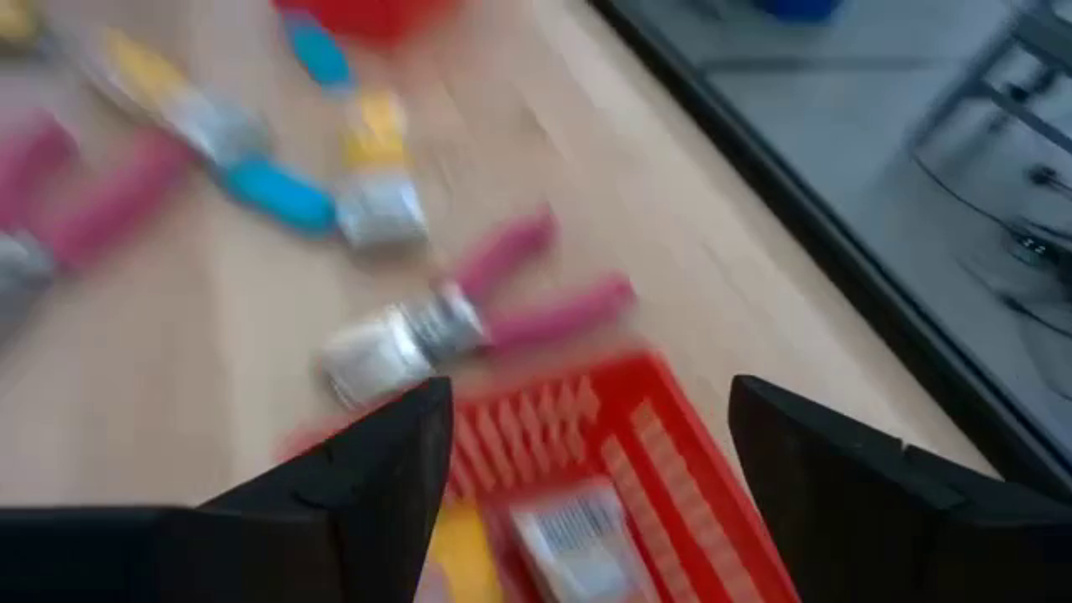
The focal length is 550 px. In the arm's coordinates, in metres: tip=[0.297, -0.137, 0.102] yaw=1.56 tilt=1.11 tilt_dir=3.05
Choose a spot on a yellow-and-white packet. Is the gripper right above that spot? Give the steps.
Yellow-and-white packet: at (570, 540)
Going straight down, the gripper lands at: (526, 532)
Offset right in the picture ≈ 0.013 m
Offset up in the picture ≈ -0.001 m
Picture right, in the arm's axes = (cos(yaw), sin(yaw)) = (cos(1.56), sin(1.56)) = (0.011, 1.000)
Picture up, in the arm's axes = (-sin(yaw), cos(yaw)) = (-1.000, 0.011)
Move = offset right × picture right + offset up × picture up = 0.013 × (0.011, 1.000) + (-0.001) × (-1.000, 0.011) = (0.001, 0.013) m
New position = tip + move = (0.297, -0.137) + (0.001, 0.013) = (0.298, -0.124) m
Length of the move = √(0.001² + 0.013²) = 0.013 m
Lined up (within 0.02 m)? 0.013 < 0.02, so yes
